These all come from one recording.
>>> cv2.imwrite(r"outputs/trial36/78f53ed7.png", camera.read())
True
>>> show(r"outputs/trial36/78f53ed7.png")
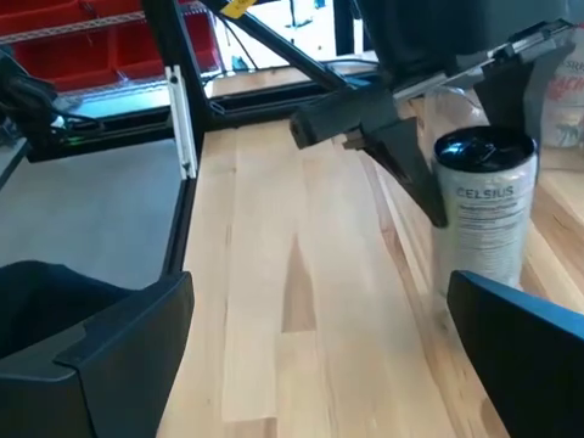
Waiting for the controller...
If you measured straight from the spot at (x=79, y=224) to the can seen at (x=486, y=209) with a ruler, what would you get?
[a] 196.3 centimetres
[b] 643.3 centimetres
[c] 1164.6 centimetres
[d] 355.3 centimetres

a

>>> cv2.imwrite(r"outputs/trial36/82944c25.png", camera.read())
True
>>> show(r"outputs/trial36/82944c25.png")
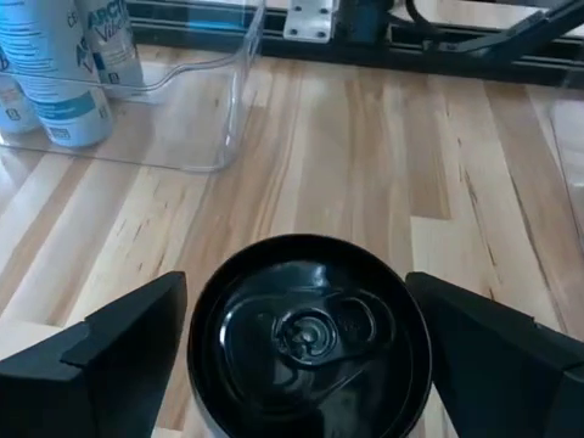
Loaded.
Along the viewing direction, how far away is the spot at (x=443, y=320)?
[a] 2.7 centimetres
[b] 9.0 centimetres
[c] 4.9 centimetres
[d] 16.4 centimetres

b

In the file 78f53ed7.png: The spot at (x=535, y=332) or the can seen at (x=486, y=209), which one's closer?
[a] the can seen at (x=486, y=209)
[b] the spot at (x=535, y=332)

b

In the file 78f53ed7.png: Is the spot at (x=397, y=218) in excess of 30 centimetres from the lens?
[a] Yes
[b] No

a

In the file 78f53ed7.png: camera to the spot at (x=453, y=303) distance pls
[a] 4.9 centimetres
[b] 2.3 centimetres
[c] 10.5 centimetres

c

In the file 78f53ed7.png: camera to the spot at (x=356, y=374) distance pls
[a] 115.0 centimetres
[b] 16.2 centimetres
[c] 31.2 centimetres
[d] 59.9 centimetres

c

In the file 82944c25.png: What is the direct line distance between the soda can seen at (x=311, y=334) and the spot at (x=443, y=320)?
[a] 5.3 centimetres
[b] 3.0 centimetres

b

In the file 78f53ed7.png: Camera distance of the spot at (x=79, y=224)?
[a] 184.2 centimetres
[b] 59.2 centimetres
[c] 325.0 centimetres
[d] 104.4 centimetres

a

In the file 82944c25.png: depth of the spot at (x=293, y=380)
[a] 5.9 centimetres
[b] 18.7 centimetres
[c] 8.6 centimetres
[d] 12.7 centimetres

c

